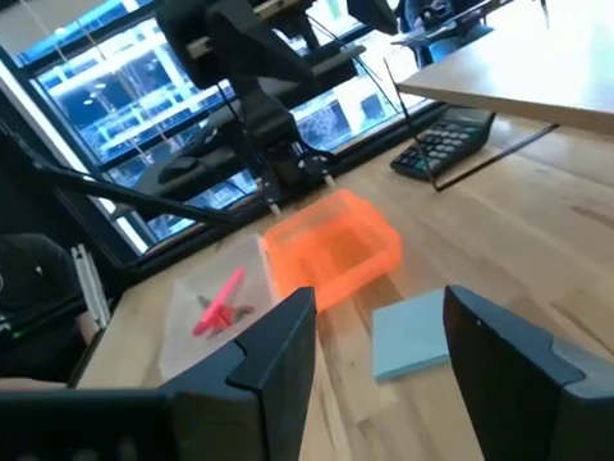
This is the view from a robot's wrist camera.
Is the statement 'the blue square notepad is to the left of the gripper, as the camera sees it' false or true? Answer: false
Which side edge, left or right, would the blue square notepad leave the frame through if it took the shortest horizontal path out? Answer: right
